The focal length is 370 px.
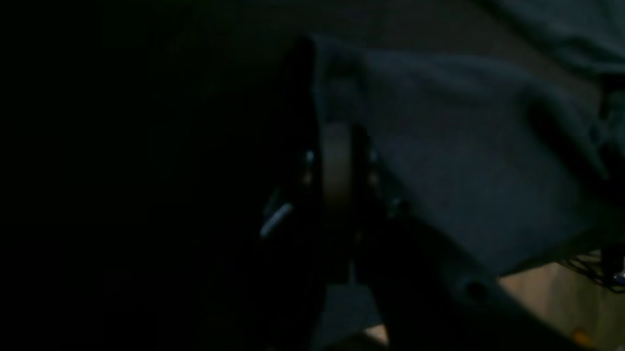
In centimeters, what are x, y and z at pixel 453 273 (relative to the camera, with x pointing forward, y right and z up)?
(6.7, 2.6, -1.8)

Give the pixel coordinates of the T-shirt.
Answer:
(502, 122)

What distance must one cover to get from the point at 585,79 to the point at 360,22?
19.7 cm

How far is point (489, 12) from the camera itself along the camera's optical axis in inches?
7.61

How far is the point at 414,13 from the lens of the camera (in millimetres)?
167

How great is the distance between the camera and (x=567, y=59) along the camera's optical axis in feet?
0.786

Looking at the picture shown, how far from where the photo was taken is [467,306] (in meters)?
0.060

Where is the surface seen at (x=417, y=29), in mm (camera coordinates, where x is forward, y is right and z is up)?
(168, 49, 67)

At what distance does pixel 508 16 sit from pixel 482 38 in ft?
0.090

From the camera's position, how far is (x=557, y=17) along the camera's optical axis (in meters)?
0.230

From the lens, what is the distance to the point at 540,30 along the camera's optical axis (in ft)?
0.716

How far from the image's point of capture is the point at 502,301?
6.2cm

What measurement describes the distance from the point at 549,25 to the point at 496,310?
0.232 m

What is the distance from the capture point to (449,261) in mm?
69
